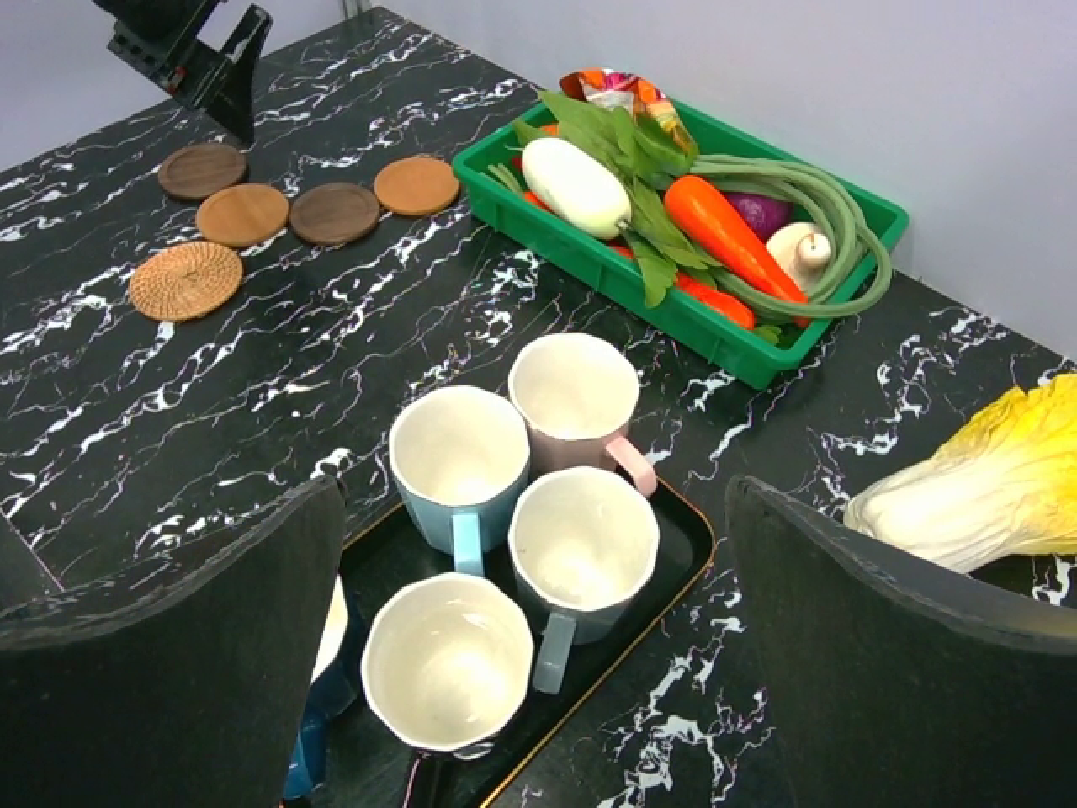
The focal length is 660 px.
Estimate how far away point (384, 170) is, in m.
0.703
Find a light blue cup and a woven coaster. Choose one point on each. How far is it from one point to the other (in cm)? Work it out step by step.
Light blue cup: pixel (458, 441), depth ≈ 41.4 cm
Woven coaster: pixel (189, 278), depth ≈ 60.4 cm
Offset in the image plane ≈ 30.9 cm
Depth offset = 60.4 - 41.4 = 19.0 cm
Distance = √(offset in the image plane² + depth offset²) = √(30.9² + 19.0²) = 36.3 cm
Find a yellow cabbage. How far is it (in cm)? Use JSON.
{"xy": [993, 495], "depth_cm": 42.9}
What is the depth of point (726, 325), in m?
0.519
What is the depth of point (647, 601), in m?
0.453
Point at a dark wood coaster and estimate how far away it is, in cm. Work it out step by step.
Location: (334, 214)
Opposite edges: (290, 214), (377, 214)
Span in pixels = 377 - 290 = 87 px
Physical span ≈ 8.8 cm
Distance from the camera = focal length × physical span / span in pixels = 660 × 8.8 / 87 = 66.8 cm
